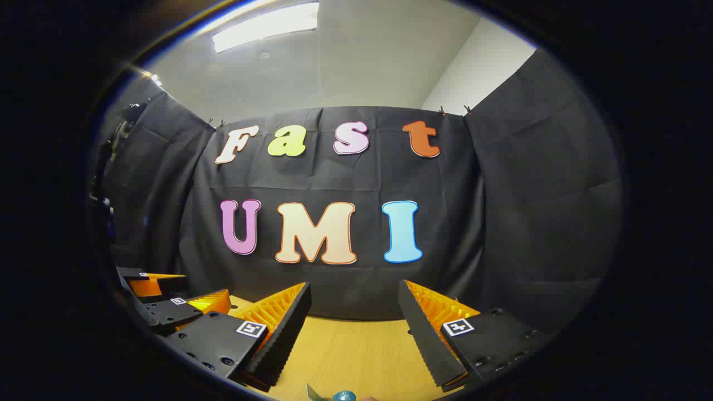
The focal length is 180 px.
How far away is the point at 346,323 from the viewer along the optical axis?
0.641 meters

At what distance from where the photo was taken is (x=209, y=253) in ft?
2.329

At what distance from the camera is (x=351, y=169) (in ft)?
2.856

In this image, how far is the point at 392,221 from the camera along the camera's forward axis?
0.784 metres

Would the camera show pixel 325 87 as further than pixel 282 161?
Yes

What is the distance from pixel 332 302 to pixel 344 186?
613mm

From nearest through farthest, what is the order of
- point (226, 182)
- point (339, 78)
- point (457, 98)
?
point (226, 182), point (457, 98), point (339, 78)

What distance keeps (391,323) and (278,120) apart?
1.458 metres

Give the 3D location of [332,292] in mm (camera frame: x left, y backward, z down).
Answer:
(105, -697, 432)

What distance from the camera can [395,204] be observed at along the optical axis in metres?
0.806

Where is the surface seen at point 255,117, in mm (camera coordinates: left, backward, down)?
(728, -1003, -716)

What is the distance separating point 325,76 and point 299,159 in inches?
68.95

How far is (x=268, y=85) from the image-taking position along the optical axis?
168.6 cm

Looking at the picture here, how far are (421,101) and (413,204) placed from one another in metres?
2.276

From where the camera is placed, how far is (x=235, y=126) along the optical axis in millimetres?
984

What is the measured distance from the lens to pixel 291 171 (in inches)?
33.43

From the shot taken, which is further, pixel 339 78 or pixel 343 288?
pixel 339 78
